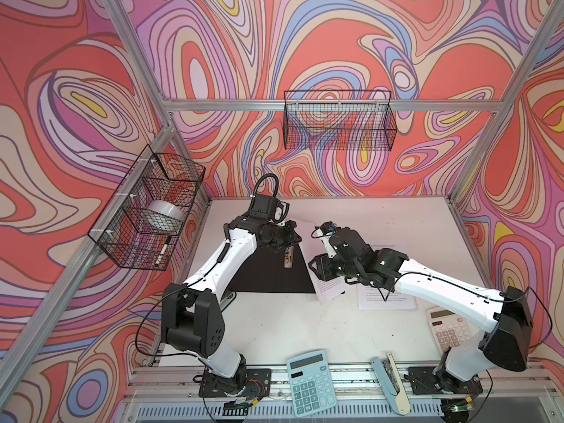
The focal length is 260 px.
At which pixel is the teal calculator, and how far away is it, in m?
(310, 380), 0.733 m
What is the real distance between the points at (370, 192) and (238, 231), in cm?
81.9
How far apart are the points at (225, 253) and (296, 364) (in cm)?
43.5
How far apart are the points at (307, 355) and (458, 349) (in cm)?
40.3
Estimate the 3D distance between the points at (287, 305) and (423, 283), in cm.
55.0
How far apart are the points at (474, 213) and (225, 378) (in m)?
1.11
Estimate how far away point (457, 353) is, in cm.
61.5
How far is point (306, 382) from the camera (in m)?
0.73
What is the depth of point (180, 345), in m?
0.46
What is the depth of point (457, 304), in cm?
46.3
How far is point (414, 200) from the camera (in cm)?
126.9
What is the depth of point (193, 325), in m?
0.46
